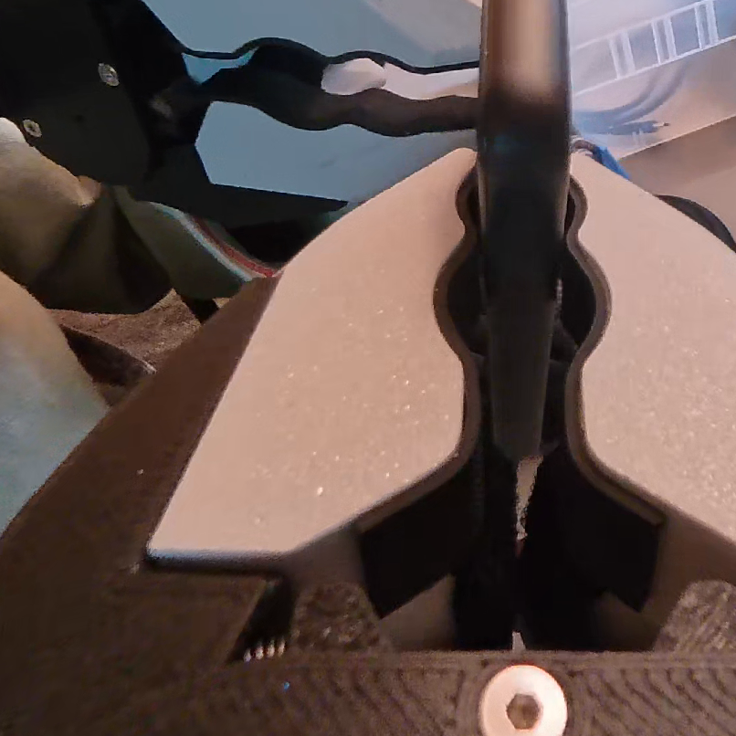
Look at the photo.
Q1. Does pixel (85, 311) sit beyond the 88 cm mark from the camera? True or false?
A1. False

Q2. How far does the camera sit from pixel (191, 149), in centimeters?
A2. 19.9 cm

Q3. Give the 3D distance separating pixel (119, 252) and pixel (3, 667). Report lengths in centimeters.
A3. 34.5 cm

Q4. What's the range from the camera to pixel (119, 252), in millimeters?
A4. 391 mm

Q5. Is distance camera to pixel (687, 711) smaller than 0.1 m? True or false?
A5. True

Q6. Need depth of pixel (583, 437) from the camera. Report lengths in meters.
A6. 0.075 m

